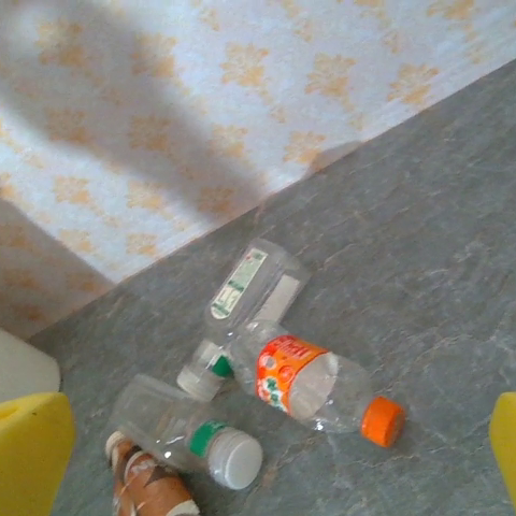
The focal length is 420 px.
Q: A vertical partition drawn in the image halfway between the orange bottle at column 315, row 387 and the brown-labelled bottle at column 152, row 489 splits the picture in two. Which part holds the orange bottle at column 315, row 387: right or left?
Options: left | right
A: right
Q: If a gripper meant to grasp the rightmost of the orange bottle at column 315, row 387 or the green-banded bottle at column 190, row 435 in the image slipped onto the other one, which did it end up grasping?
Options: the orange bottle | the green-banded bottle
A: the green-banded bottle
